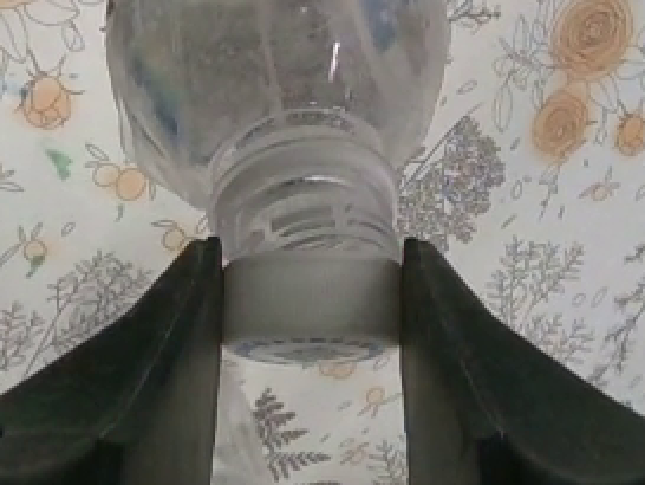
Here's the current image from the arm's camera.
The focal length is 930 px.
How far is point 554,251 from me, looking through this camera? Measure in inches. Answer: 16.8 in.
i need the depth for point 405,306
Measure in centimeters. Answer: 11.2 cm.
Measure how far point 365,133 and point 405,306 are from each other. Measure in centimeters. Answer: 5.5 cm.
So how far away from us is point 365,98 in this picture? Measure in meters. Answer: 0.163 m.
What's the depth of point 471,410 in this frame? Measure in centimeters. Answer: 8.3 cm.
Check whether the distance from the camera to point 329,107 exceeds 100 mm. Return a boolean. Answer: True
